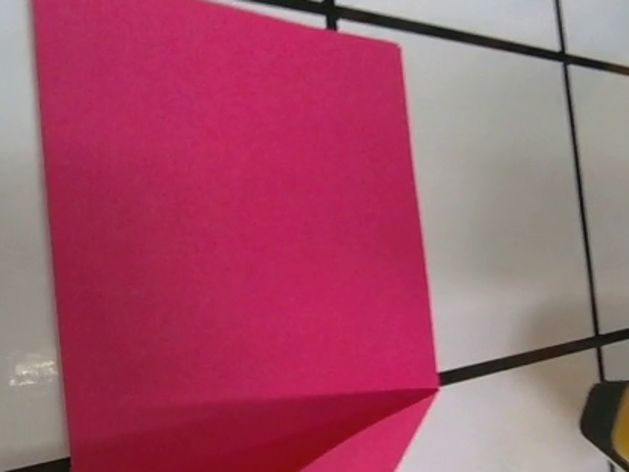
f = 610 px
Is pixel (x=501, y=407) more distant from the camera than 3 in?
Yes

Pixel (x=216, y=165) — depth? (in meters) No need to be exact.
0.14 m

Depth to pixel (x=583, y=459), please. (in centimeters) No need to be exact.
19 cm

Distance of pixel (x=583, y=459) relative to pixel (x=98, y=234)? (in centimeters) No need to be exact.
17 cm

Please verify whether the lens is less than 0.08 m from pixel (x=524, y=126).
No

